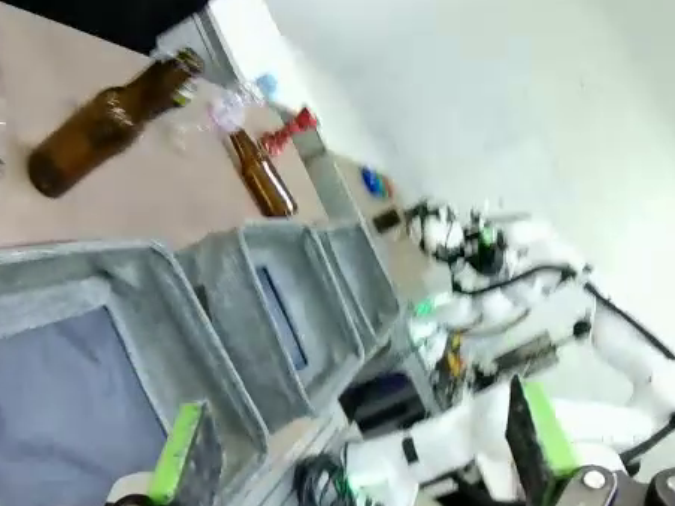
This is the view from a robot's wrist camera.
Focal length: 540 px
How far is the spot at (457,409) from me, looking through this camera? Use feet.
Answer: 3.4 ft
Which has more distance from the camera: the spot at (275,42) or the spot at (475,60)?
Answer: The spot at (475,60)
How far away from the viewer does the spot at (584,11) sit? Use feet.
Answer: 10.5 ft
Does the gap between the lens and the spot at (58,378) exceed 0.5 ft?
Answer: Yes
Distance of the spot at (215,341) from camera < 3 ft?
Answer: Yes
